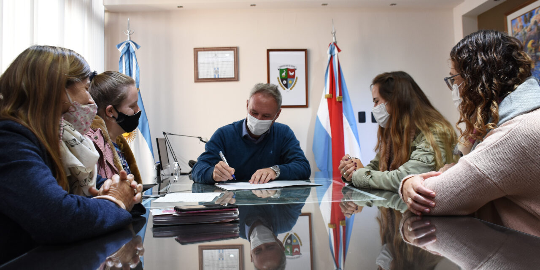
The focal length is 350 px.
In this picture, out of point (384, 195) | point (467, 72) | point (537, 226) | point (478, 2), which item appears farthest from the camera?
point (478, 2)

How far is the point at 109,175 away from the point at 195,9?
3356 mm

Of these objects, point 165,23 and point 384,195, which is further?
point 165,23

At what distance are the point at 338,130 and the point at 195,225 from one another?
3.34 metres

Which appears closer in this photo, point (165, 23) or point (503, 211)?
point (503, 211)

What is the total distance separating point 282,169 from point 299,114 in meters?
2.40

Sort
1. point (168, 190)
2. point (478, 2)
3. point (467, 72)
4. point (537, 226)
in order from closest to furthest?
point (537, 226)
point (467, 72)
point (168, 190)
point (478, 2)

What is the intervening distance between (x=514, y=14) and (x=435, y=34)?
0.90 metres

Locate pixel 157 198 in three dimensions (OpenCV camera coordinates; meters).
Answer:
(-0.47, 0.27, 1.45)

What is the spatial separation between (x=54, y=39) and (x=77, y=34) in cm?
50

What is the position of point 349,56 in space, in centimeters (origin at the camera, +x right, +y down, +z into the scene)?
(102, -100, 446)

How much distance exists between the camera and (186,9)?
4344 mm

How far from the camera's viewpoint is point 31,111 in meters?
0.83

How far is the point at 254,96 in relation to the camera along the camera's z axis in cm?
232

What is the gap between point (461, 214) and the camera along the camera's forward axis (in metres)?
1.03

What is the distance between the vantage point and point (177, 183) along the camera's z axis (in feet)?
7.41

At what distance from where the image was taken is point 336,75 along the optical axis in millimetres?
4199

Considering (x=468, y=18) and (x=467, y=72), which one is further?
(x=468, y=18)

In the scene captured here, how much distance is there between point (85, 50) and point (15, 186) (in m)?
3.49

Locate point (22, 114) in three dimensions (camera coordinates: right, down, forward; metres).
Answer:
(-0.58, -0.05, 0.82)

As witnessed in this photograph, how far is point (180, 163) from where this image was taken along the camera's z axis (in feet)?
14.1

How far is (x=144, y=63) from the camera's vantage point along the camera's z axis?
171 inches

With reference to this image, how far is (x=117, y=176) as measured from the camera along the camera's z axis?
3.33 ft
